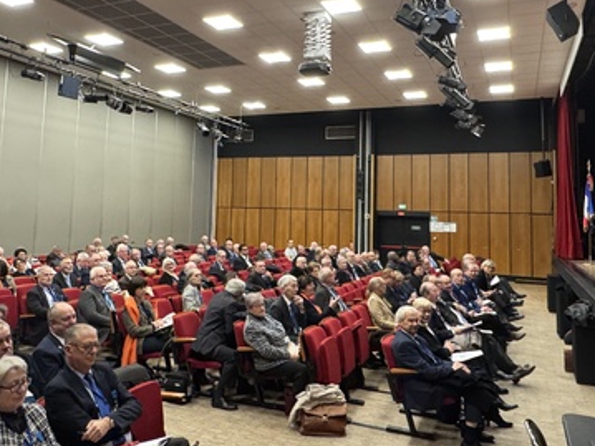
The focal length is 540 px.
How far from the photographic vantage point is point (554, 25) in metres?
6.83

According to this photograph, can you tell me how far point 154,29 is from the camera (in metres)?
8.81

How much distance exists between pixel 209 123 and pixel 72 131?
4878mm

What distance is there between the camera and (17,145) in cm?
1162

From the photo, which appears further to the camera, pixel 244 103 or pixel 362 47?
pixel 244 103

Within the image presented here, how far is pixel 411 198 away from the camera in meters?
16.6

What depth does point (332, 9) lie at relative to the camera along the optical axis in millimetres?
7827

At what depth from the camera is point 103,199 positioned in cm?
1401

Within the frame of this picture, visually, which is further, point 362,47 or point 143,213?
point 143,213

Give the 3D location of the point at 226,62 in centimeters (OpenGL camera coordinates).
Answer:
(-148, 333, -1083)

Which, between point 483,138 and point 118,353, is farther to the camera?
point 483,138

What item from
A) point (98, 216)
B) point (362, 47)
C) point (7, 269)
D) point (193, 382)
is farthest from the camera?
point (98, 216)

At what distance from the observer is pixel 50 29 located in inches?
351

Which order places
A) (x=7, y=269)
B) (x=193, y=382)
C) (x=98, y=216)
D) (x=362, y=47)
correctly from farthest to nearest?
1. (x=98, y=216)
2. (x=362, y=47)
3. (x=7, y=269)
4. (x=193, y=382)

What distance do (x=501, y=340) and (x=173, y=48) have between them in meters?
7.45

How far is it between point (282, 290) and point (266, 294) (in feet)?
4.00

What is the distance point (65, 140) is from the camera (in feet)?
42.0

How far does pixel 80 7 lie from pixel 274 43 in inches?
133

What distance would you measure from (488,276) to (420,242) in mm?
5980

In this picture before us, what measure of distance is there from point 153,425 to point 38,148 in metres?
10.6

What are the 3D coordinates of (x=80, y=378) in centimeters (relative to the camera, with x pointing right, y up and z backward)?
(-117, -83, -297)

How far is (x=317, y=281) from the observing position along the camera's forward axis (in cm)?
746

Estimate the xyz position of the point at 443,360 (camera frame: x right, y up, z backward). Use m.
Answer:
(1.24, -1.16, -4.83)
